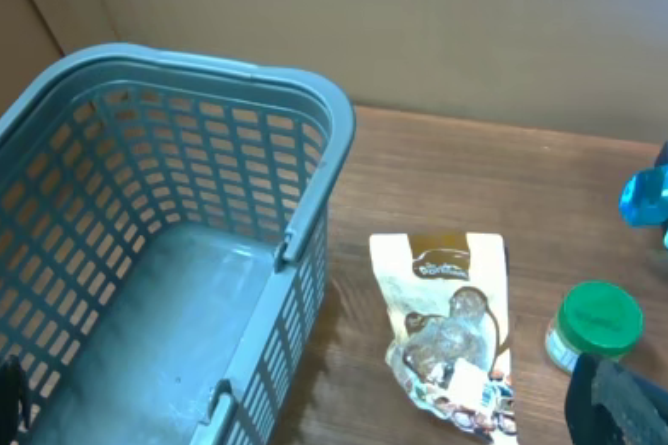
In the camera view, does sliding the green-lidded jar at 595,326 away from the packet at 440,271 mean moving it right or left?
Right
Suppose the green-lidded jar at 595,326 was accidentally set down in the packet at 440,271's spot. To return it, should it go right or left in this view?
Right
